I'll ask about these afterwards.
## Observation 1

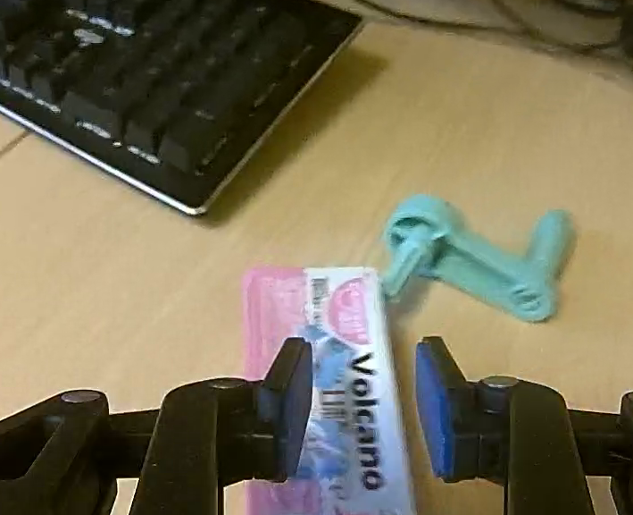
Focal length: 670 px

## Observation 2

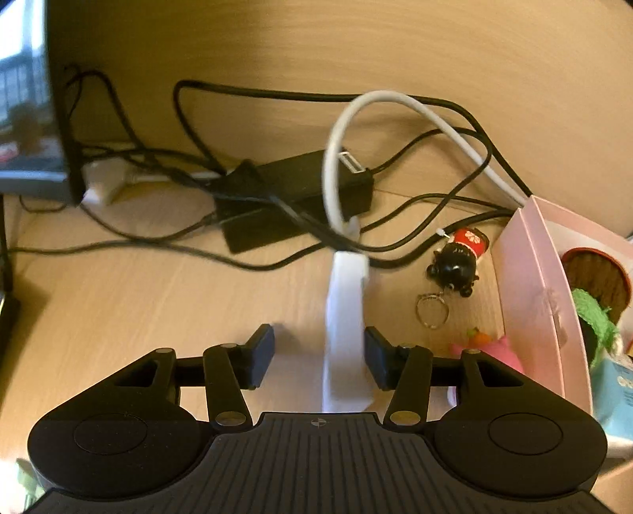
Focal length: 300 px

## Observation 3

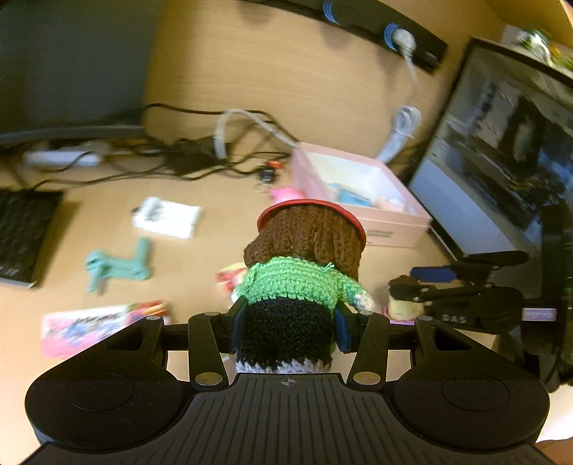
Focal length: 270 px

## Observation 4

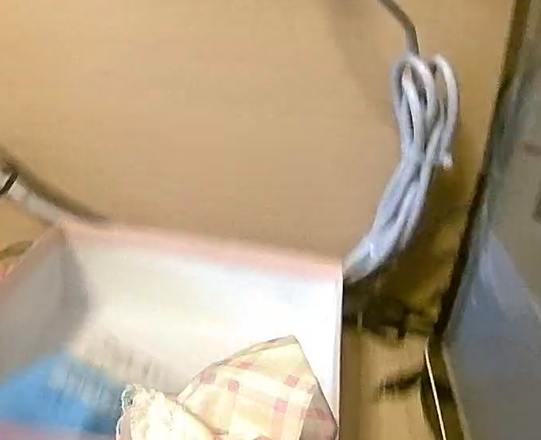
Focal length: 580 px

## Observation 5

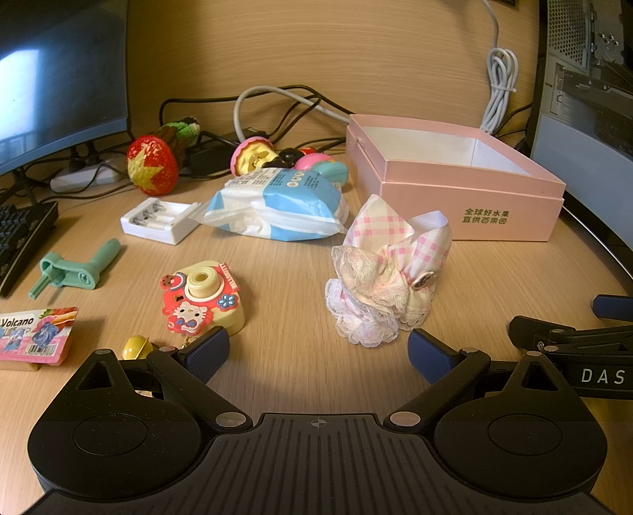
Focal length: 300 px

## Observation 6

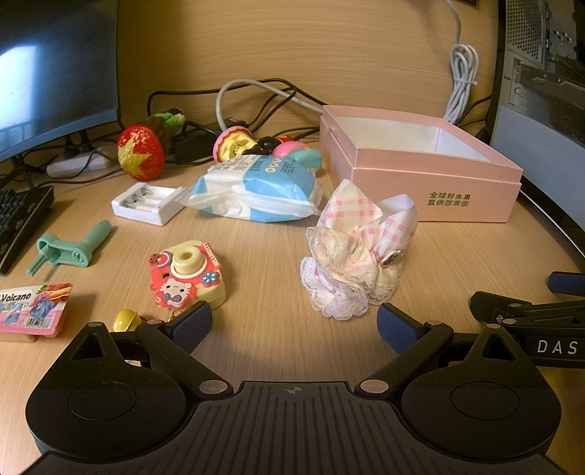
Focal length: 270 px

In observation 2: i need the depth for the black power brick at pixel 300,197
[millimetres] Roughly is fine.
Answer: 182
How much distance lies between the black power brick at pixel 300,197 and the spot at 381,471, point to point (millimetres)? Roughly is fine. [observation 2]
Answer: 161
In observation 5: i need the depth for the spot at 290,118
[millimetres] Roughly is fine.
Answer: 388
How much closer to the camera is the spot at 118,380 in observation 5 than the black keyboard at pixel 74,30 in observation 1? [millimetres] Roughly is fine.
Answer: 231
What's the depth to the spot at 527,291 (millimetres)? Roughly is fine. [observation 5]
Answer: 183
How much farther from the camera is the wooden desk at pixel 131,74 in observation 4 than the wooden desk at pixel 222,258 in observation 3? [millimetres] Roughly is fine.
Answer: 86
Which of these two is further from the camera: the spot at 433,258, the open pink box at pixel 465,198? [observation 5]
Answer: open pink box at pixel 465,198
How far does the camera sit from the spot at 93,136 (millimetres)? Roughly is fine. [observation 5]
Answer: 245
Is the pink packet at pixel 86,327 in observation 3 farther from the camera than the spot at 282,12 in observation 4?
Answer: No.
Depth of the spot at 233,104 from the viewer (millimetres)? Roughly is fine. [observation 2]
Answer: 202
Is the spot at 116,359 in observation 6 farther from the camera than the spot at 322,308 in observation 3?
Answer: No.
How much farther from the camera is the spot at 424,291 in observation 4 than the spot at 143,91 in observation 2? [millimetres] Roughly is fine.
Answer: 210
